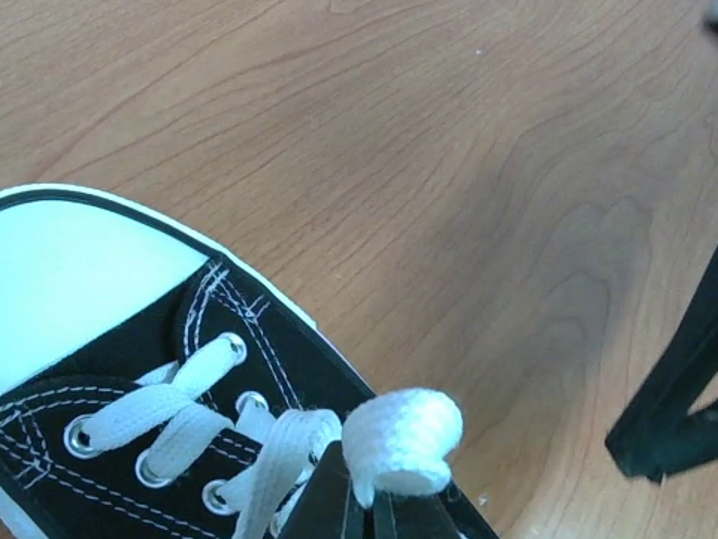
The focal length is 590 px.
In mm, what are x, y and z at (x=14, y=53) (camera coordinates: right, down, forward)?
(-130, -82, 220)

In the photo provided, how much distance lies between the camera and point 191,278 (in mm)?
162

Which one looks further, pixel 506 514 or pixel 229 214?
pixel 229 214

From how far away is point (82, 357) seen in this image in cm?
13.8

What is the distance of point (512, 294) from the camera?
240mm

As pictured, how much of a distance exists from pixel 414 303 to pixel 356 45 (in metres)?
0.138

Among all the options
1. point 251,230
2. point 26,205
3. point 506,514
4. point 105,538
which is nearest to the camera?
point 105,538

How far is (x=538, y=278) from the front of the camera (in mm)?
249

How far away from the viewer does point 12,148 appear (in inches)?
7.93

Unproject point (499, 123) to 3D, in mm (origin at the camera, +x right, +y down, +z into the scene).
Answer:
(70, -73, 289)

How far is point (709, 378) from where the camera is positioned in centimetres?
14.2

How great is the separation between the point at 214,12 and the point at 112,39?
0.049 meters

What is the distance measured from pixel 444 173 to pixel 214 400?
15.6cm

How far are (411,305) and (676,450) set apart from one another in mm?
102

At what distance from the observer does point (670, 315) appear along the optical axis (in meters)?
0.263

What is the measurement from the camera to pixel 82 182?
0.668ft

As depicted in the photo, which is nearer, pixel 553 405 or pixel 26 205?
pixel 26 205

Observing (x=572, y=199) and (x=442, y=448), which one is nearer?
(x=442, y=448)

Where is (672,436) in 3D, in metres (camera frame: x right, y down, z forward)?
(0.079, 0.042, 0.146)

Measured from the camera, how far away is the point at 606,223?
0.279 metres

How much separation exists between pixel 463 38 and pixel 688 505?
9.63 inches

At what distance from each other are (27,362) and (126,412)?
27 mm

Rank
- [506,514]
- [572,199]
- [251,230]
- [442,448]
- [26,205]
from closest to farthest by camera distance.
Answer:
[442,448] < [26,205] < [506,514] < [251,230] < [572,199]
